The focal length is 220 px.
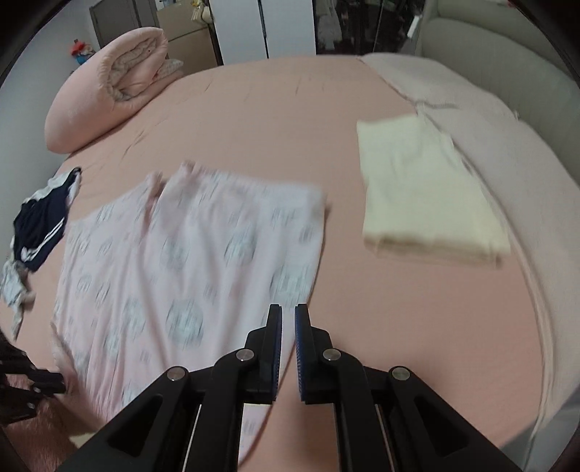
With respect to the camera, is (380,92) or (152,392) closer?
(152,392)

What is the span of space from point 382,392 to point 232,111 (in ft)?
1.772

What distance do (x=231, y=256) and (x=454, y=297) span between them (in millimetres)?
240

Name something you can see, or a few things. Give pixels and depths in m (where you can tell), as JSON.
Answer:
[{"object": "bed", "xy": [272, 120], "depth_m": 0.378}, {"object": "dark navy garment", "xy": [43, 221]}, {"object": "pink printed garment", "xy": [189, 261], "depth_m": 0.236}]

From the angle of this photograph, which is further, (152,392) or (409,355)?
(409,355)

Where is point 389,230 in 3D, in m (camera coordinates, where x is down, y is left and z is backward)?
(-0.019, -0.100, -0.208)

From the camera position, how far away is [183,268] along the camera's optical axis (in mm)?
233

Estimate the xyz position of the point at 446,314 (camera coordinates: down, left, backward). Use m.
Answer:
(0.064, -0.154, -0.173)

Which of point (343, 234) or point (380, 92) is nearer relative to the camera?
point (343, 234)

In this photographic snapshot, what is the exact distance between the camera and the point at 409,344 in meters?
0.168

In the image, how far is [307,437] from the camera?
13.6 centimetres

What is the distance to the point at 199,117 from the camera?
0.439 meters

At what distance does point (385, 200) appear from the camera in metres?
0.223

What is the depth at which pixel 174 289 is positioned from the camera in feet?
0.724

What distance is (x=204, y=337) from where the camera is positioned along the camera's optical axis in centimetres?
19.1

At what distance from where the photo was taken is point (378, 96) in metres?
0.412

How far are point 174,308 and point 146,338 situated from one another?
0.049 m

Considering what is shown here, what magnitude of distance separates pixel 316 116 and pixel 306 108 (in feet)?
0.149
